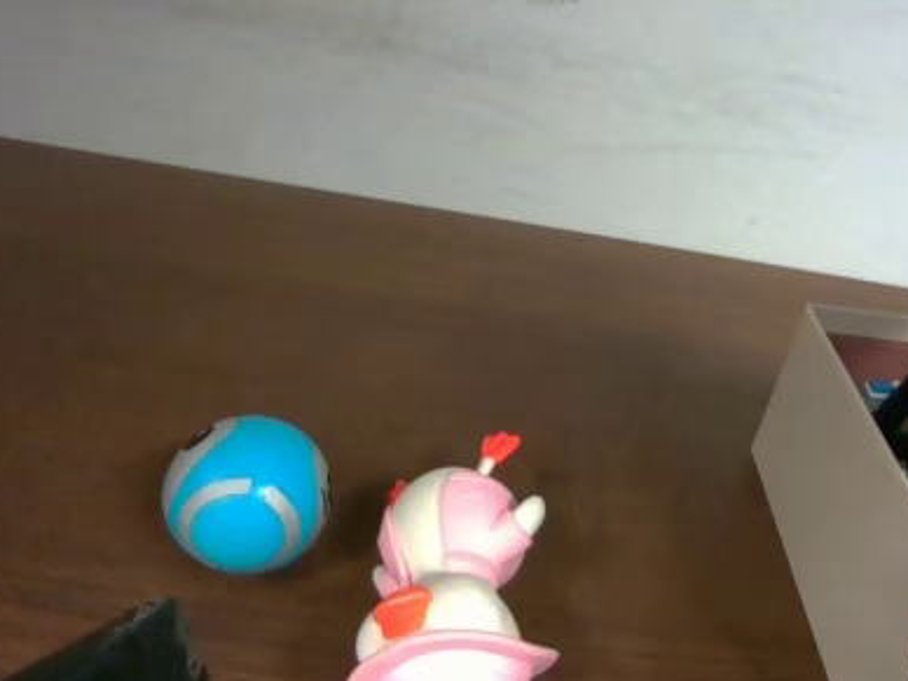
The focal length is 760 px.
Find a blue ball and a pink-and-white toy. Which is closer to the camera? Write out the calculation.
Blue ball: pixel (249, 473), depth ≈ 26.6 cm
Pink-and-white toy: pixel (448, 668), depth ≈ 22.7 cm
Depths: 22.7 < 26.6
Answer: pink-and-white toy
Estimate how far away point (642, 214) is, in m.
0.62
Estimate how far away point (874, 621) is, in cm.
27.0
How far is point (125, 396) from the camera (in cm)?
37.3
